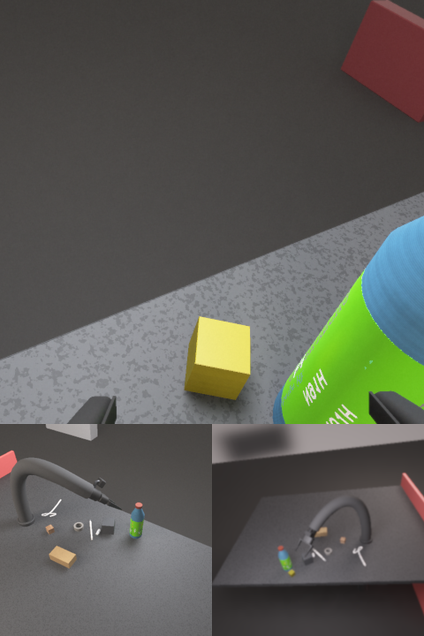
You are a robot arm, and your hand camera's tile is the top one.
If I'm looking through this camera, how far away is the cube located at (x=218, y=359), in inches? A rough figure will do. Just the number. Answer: 10
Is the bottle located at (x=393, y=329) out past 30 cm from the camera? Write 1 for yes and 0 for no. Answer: 0
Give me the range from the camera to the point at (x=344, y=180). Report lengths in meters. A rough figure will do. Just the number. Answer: 1.62
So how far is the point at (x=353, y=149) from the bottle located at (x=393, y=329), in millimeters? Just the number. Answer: 1694
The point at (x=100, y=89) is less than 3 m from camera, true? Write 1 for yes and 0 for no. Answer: 1
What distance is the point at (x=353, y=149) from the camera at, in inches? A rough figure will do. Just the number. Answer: 70
